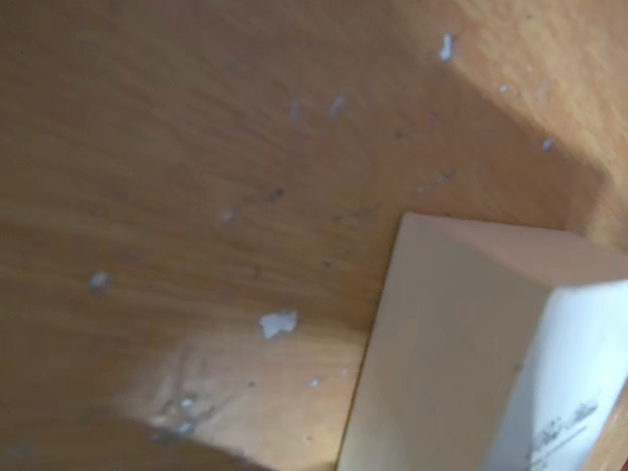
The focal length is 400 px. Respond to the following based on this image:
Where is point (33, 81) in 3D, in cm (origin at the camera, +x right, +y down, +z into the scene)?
(-2.8, -1.5, 5.0)

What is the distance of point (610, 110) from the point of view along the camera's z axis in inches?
4.40

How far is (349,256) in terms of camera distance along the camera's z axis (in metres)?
0.08

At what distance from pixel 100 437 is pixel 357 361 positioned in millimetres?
50

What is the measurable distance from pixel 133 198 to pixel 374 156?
0.128 ft

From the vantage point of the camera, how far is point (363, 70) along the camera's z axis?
2.65 inches

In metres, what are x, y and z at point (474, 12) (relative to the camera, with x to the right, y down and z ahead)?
(0.030, -0.038, 0.074)

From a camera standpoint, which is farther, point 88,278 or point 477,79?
point 477,79

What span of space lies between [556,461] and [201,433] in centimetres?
8.2

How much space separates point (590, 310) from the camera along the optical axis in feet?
0.21

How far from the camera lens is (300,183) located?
0.226 feet

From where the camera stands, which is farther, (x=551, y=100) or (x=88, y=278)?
(x=551, y=100)

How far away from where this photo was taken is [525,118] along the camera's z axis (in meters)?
0.09

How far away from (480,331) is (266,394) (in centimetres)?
4.3

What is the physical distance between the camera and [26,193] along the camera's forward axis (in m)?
0.05

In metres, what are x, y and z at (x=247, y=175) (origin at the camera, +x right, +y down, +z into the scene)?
(-0.009, -0.008, 0.064)

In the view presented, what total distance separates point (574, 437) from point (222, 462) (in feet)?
0.27

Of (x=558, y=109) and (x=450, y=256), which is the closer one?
(x=450, y=256)

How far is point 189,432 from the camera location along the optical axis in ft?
0.24

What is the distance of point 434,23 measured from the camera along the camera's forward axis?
0.07 meters

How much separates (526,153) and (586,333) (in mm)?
47
